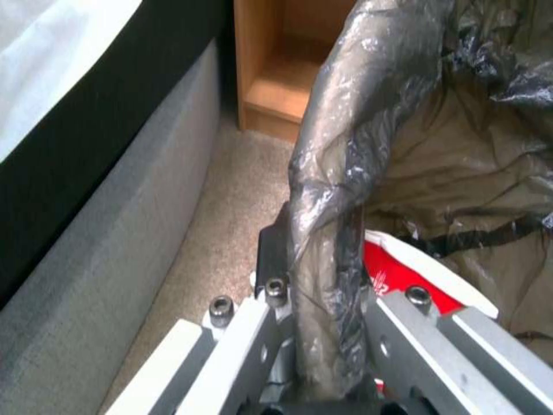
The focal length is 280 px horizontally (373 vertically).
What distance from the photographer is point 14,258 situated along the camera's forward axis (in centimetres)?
22.8

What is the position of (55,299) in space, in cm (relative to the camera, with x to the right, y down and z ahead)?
(-20.6, 6.2, 26.6)

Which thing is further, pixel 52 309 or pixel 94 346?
pixel 94 346

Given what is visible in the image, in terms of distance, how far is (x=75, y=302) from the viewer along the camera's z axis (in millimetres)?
287

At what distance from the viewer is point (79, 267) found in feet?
0.94

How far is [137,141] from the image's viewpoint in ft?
1.14

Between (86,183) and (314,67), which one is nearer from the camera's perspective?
(86,183)

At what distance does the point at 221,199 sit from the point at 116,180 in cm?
25.2

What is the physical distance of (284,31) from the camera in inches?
30.50

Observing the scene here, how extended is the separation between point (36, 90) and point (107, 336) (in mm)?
263

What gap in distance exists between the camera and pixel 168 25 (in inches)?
14.37

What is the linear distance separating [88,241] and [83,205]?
0.03m

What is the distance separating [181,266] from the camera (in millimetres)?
487

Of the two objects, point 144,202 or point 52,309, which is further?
point 144,202

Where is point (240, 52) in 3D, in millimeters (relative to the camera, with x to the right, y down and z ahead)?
(-67, -235, 562)

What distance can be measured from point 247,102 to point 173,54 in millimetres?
251

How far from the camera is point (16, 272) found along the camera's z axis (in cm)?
23.4
